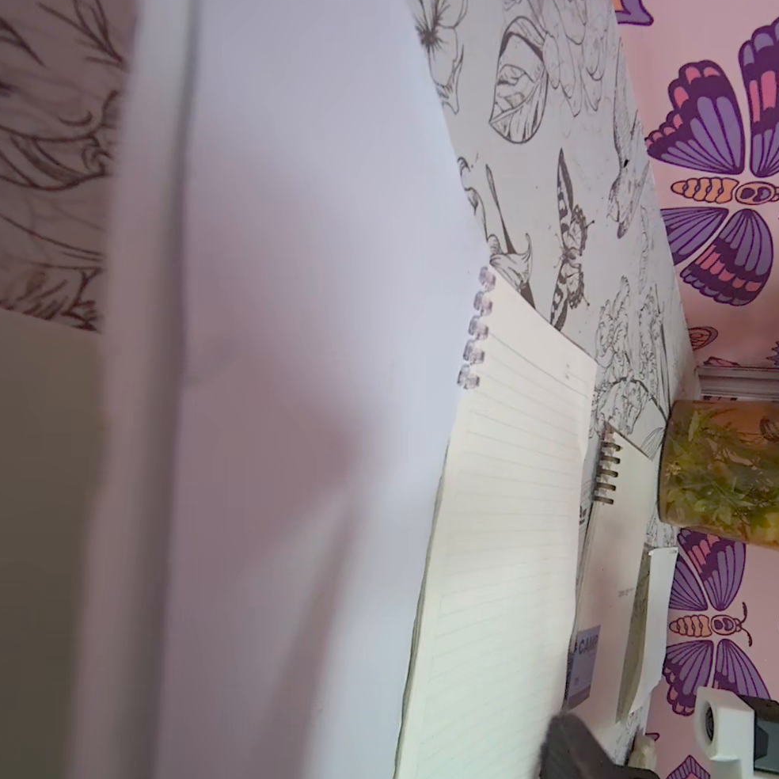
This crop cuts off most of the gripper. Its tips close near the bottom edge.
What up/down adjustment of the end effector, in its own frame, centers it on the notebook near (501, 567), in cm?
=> Down by 8.2 cm.
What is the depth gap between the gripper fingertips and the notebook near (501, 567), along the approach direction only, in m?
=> 0.145 m.
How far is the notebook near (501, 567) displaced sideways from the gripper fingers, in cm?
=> Right by 3.7 cm.
